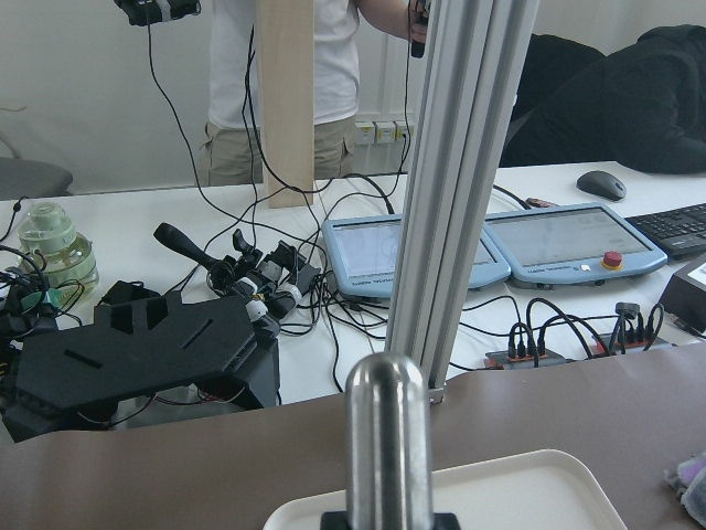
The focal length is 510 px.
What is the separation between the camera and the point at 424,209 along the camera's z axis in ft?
1.308

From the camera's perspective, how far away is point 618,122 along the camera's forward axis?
1327 mm

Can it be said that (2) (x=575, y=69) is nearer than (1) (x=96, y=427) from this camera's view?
No

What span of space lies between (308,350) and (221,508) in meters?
0.320

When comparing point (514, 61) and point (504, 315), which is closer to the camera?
point (514, 61)

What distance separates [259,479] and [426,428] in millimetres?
389

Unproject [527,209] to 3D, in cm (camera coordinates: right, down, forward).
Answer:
(36.6, -12.3, 107.8)

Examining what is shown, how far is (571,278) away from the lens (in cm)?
86.1

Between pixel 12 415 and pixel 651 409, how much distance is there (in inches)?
25.98

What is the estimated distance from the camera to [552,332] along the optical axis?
766 millimetres

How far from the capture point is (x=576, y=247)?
3.070 ft

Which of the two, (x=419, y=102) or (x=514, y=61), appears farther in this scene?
(x=419, y=102)

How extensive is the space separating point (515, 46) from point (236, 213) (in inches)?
30.65

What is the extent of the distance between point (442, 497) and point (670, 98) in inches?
49.06

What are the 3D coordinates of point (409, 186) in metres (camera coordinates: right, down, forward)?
(0.044, -0.065, 0.406)

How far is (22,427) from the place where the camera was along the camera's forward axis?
496 mm

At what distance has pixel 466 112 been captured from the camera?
13.95 inches

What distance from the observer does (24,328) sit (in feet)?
2.035

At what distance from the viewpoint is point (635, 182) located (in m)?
1.234

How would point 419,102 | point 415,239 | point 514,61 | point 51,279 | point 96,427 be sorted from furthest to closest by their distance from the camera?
point 51,279
point 96,427
point 415,239
point 419,102
point 514,61

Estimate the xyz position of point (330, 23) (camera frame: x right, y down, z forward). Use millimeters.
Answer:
(-53, -557, 1170)

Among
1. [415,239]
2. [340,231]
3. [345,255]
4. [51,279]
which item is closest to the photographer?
[415,239]

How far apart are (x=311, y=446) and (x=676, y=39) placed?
1.455 metres
